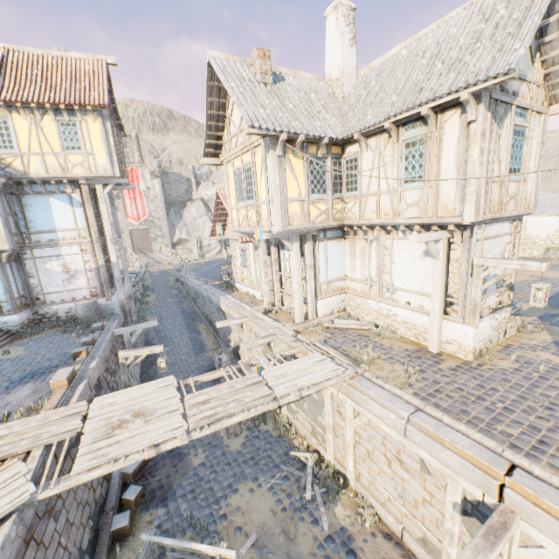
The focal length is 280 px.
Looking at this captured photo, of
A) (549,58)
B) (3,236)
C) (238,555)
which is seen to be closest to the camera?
(238,555)

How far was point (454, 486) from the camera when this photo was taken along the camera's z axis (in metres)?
5.25

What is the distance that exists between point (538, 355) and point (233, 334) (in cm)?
1225

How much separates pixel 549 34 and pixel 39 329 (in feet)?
69.9

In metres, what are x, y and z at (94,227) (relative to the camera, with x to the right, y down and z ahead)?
(-9.24, -2.60, 13.98)

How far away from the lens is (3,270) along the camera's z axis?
40.8 ft

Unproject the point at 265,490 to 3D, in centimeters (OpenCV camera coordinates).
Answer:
(-40, 620, 821)

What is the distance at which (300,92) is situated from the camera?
1054 cm

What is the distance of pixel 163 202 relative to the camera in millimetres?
46969

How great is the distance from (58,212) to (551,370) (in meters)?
19.7

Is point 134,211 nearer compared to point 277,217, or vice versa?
point 277,217

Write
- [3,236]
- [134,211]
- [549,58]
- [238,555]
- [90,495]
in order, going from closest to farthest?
1. [238,555]
2. [90,495]
3. [549,58]
4. [3,236]
5. [134,211]

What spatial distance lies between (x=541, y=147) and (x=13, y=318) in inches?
836

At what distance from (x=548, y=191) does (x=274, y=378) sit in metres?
91.6

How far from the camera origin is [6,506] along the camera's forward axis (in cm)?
457

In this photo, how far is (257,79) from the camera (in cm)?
973

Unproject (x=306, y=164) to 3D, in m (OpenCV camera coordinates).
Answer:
(0.92, -3.95, 9.61)

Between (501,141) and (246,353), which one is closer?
(501,141)

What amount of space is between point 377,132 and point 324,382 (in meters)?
7.81

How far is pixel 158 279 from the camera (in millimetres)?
27625

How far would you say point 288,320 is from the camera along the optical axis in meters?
12.3

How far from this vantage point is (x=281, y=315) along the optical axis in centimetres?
1298

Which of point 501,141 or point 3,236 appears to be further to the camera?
point 3,236
